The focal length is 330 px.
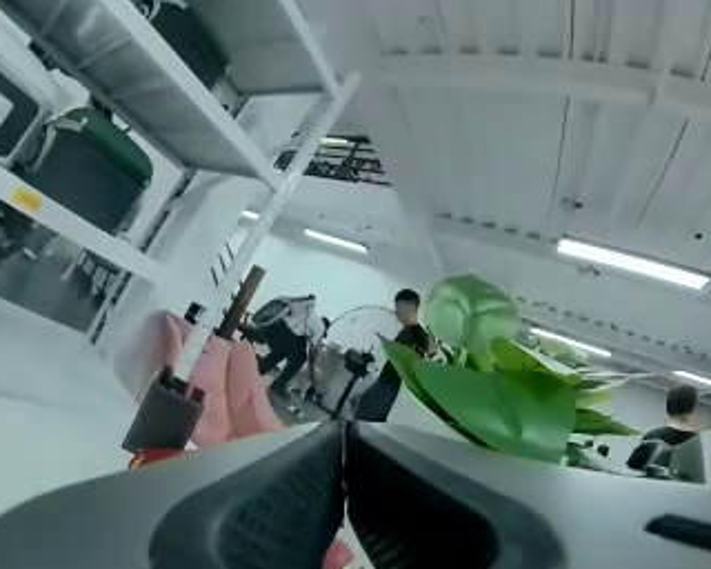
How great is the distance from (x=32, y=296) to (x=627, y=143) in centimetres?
506.0

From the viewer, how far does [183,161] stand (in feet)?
4.319

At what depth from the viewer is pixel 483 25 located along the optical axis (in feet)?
5.236

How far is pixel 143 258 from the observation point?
0.758 m

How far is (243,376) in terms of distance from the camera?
1.712m

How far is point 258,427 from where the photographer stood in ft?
5.110

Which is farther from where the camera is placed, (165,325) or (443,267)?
(443,267)

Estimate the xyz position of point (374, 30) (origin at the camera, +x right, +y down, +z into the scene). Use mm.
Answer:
(143, -1754, 1959)

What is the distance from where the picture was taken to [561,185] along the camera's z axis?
8.226ft

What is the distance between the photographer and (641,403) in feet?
13.273

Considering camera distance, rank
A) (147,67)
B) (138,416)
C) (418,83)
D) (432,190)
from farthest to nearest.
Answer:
(432,190), (418,83), (147,67), (138,416)

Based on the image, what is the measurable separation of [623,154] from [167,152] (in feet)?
9.085

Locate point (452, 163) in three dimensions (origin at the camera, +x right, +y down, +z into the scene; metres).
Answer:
(0.913, -1.128, 2.971)

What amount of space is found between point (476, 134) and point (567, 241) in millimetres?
1136

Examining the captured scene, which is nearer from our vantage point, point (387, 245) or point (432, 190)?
point (432, 190)

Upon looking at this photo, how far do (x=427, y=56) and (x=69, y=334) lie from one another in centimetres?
250.7

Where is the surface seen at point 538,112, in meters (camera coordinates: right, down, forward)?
(1.275, -1.168, 1.989)

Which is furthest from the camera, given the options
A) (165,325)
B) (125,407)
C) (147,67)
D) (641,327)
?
(641,327)

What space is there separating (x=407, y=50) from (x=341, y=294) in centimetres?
374.2

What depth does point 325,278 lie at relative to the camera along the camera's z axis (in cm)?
540.8

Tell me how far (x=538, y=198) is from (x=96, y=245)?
10.575ft

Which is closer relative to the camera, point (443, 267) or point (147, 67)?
point (147, 67)

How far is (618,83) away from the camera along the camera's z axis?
1.351 metres
